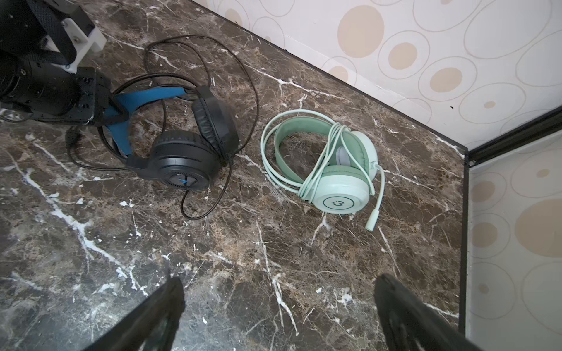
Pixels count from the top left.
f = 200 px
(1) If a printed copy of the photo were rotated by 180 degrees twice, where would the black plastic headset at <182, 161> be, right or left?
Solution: Left.
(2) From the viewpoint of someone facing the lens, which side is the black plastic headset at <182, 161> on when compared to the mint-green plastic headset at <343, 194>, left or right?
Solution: Right.
